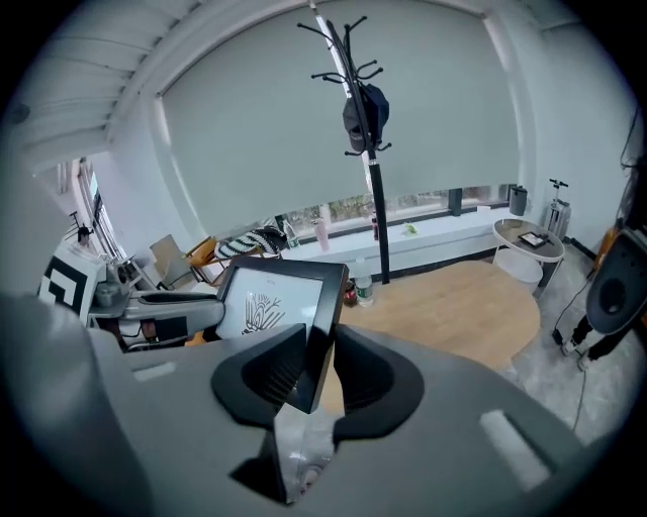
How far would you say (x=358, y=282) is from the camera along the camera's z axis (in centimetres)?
56.6

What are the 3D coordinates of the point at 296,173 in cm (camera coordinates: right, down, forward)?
(-21.3, -64.0, 112.6)

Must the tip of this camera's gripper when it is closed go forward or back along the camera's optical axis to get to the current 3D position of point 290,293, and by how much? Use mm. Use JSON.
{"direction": "forward", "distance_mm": 19}

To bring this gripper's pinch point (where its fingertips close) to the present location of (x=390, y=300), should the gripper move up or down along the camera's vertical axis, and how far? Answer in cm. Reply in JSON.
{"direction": "down", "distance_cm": 15.1}

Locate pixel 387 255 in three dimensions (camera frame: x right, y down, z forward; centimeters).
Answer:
(37.2, 1.5, 84.5)

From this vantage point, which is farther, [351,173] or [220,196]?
[220,196]

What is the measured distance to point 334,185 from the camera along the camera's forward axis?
115.2 cm

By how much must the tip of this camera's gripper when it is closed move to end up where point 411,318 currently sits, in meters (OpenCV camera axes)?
(0.345, 0.197, 0.404)

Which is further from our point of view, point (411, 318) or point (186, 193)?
point (186, 193)

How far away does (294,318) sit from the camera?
11.5cm

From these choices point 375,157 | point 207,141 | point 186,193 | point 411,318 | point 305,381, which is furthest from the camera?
point 186,193

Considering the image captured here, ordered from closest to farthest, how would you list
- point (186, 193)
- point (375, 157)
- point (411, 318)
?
point (411, 318) → point (375, 157) → point (186, 193)

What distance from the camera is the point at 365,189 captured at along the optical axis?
1143 millimetres

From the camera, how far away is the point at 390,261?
4.015 ft

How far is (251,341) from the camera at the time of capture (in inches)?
2.77

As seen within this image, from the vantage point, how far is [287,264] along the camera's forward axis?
5.39 inches

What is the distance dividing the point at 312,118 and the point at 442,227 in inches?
53.16

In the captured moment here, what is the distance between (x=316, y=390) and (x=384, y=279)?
36.31 inches

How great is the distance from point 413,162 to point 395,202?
44.6cm

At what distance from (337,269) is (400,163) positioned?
125.7cm

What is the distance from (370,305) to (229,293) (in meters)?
0.58

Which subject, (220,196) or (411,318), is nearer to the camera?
(411,318)

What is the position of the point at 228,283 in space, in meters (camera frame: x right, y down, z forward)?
(-0.113, 0.036, 0.164)

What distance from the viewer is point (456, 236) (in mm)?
1043

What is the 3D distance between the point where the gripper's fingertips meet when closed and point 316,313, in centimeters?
0.9

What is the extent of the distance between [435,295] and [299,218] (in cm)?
134.4

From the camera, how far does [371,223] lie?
4.584ft
